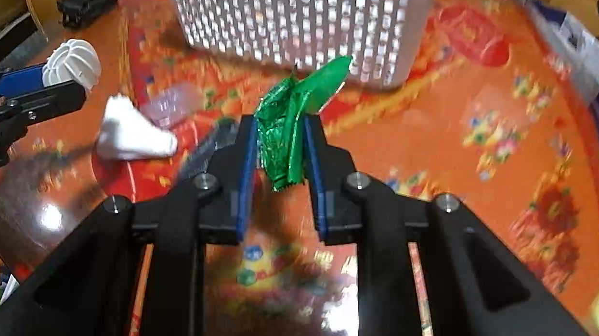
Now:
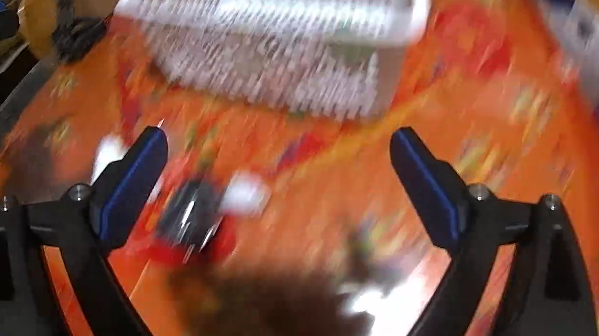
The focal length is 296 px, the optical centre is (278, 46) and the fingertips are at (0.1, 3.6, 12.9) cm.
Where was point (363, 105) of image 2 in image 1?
[385, 68]
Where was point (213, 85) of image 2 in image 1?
[233, 49]
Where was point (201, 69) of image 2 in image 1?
[225, 29]
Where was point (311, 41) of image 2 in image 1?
out of view
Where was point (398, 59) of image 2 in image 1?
[423, 21]
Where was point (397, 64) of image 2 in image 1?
[420, 26]
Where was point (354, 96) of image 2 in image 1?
[377, 57]
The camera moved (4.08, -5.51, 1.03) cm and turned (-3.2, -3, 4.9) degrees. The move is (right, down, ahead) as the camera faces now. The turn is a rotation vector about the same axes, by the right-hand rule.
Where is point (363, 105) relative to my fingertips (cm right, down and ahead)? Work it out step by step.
In image 1: (385, 68)
Lens distortion: small
Without the rotation = (385, 68) rotated by (3.2, 3, -4.9) degrees = (403, 42)
Parallax in y = 42 - 105 = -63 px
Pixels from centre = 42 - 46 = -4 px
Depth = (focal length * move down - pixels from centre * move ahead) / parallax = (296 * (-5.51) - (-4) * 1.03) / (-63) = (-1630.96 - (-4.12)) / (-63) = -1626.84 / (-63) = 25.8 cm
Right of the camera ≈ 7.8 cm
Down from the camera ≈ 5.4 cm
Offset = (right, down, depth) - fingertips = (7.8, 5.4, 25.8) - (0.1, 3.6, 12.9) = (7.7, 1.8, 12.9) cm
Between the fingers? no
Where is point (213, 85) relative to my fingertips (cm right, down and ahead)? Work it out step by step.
In image 1: (233, 49)
Lens distortion: small
Without the rotation = (233, 49) rotated by (3.2, 3, -4.9) degrees = (248, 36)
Parallax in y = 36 - 85 = -49 px
Pixels from centre = 36 - 46 = -10 px
Depth = (focal length * move down - pixels from centre * move ahead) / parallax = (296 * (-5.51) - (-10) * 1.03) / (-49) = (-1630.96 - (-10.3)) / (-49) = -1620.66 / (-49) = 33.1 cm
Right of the camera ≈ -7.5 cm
Down from the camera ≈ 4.5 cm
Offset = (right, down, depth) - fingertips = (-7.5, 4.5, 33.1) - (0.1, 3.6, 12.9) = (-7.6, 0.9, 20.2) cm
Between the fingers? no
